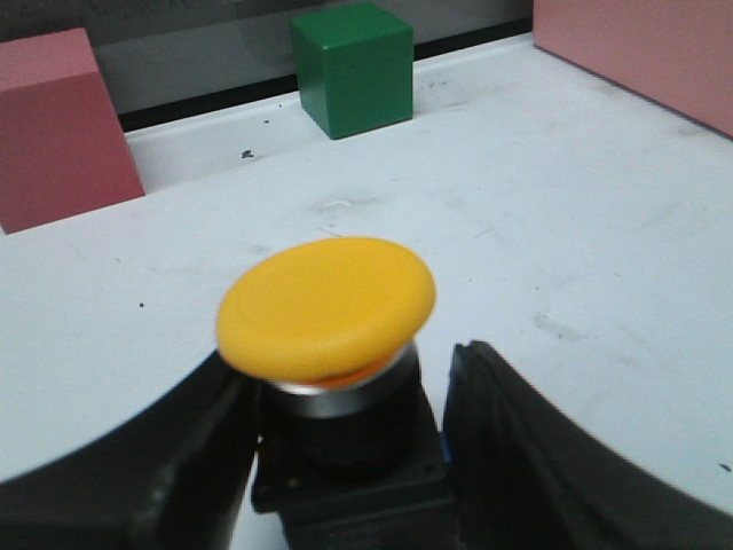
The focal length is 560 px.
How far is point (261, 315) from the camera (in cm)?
9.8
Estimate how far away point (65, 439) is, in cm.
16.2
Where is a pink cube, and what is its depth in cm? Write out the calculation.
Location: (67, 165)
Endpoints: (24, 39), (74, 214)
Apparent span = √((74 − 24)² + (214 − 39)²) = 182 px
Physical span ≈ 8.0 cm
Distance from the camera = focal length × physical span ÷ apparent span = 560 × 8.0 ÷ 182 = 24.6 cm
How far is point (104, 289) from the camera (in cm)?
21.2
